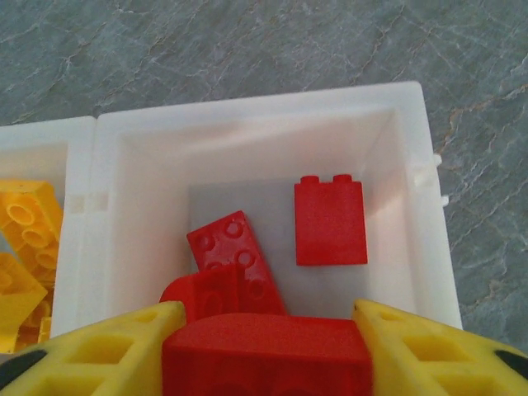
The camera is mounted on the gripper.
Give the along-axis distance from the fingertip plane to the red two-by-three brick at (226, 242). Use inches. Answer in JSON. Answer: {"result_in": 2.8}
How far is the red lego at (331, 237) from my fingertips in inches? Answer in JSON. Answer: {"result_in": 2.5}
Work out how far left or right the red two-by-three brick at (226, 242) is from the claw. Use inches. Answer in JSON. Count right as positive. Answer: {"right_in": -0.8}
